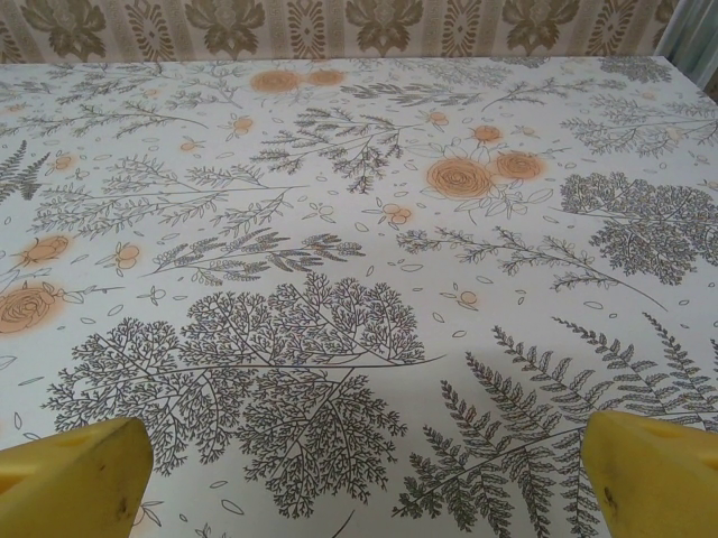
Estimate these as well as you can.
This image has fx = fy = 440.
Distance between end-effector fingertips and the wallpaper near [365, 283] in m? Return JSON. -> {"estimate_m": 0.126}
